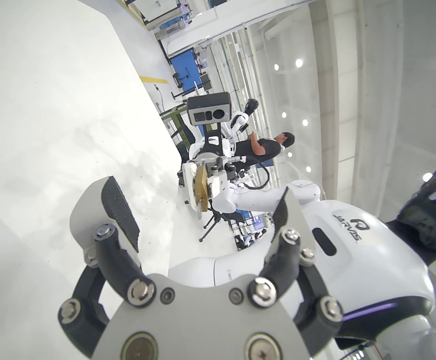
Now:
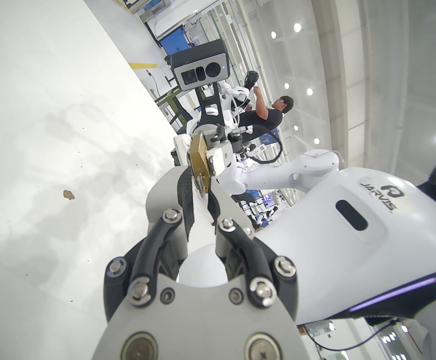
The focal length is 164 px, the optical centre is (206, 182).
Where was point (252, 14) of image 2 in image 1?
[259, 46]
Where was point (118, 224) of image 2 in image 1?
hidden
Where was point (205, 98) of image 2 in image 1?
[209, 131]
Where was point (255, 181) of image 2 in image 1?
[245, 202]
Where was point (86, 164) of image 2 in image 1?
[101, 172]
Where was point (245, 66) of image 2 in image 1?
[247, 92]
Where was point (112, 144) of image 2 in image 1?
[123, 157]
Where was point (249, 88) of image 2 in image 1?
[249, 114]
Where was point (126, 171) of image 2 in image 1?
[132, 181]
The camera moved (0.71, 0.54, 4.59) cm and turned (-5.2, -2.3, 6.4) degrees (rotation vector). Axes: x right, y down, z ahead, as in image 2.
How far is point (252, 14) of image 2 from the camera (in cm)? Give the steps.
Same point in image 1: (259, 46)
Lens distortion: too large to triangulate
Depth ≈ 405.5 cm
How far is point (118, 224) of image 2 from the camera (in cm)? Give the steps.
Same point in image 1: hidden, so can't triangulate
Depth ≈ 24.5 cm
